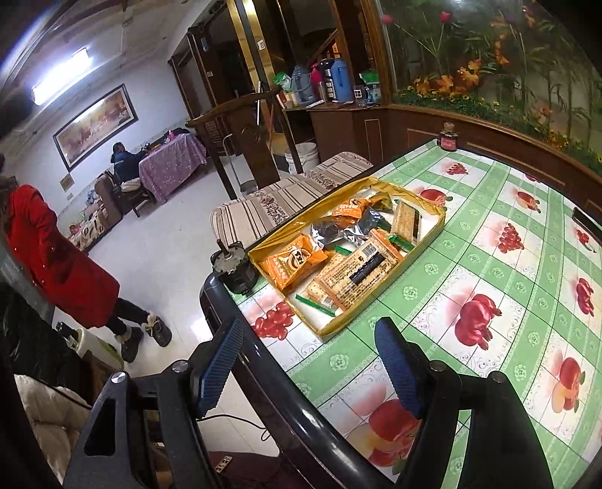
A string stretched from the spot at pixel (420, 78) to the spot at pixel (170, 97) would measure 473 cm.
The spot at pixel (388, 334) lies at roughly 10 cm from the camera.
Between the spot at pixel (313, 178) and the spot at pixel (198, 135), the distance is 362 cm.
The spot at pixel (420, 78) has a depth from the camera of 97 cm.
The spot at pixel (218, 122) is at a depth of 312 cm.
